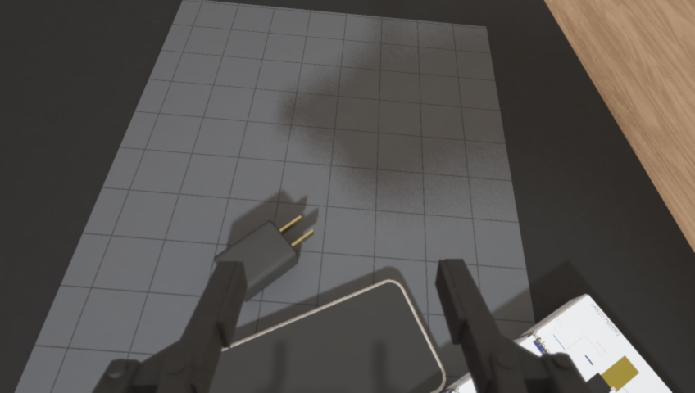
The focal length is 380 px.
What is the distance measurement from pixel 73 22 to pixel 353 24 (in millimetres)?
253

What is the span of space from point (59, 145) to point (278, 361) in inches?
8.96

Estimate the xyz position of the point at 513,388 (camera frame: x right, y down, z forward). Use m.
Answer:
(0.041, 0.047, 0.094)

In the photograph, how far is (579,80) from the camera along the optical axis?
0.347 m

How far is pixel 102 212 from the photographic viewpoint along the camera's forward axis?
25.9cm

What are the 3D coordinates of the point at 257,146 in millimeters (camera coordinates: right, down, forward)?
(-68, -38, 292)

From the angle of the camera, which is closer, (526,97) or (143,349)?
(143,349)

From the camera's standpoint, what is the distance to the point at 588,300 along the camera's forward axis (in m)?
0.231

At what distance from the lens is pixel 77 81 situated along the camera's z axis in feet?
1.027

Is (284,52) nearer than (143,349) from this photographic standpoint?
No

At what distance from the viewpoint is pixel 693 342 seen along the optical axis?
0.241 metres

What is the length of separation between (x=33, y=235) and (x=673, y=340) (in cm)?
41.4

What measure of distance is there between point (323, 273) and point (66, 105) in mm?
244

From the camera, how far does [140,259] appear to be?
0.245 metres

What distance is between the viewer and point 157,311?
0.756 ft

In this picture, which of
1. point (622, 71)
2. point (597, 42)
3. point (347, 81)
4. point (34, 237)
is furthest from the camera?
point (597, 42)

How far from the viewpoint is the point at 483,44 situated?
0.362 metres
